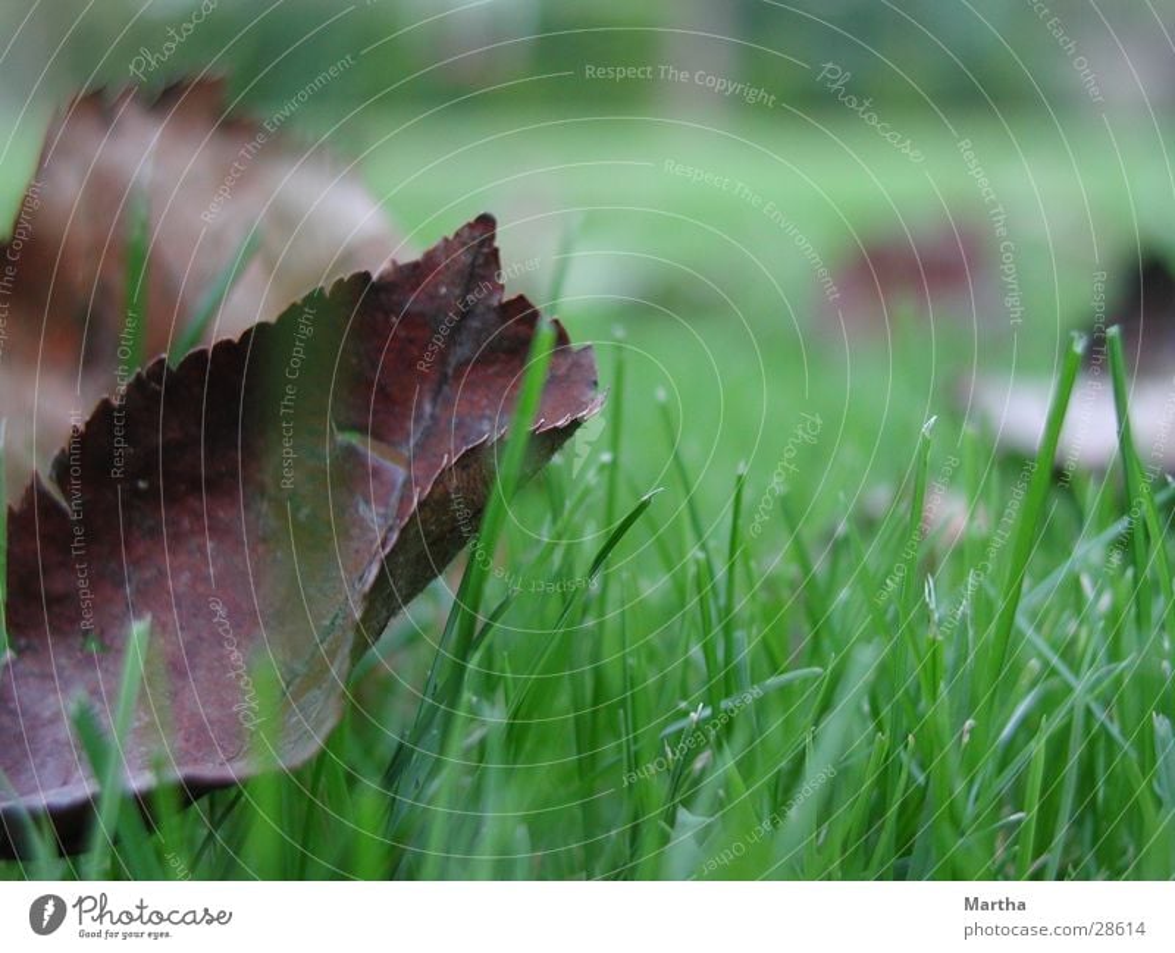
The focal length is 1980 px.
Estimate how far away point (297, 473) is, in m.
0.348
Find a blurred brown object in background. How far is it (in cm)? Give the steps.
Location: (917, 281)
Edges: (842, 292), (990, 270)
Apparent size = √((990 - 842)² + (292 - 270)²) = 150 px
Real size ≈ 5.5 cm
Depth = focal length · real size / apparent size = 1980 · 5.5 / 150 = 72.6 cm
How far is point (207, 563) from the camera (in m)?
0.345
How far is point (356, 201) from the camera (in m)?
0.401
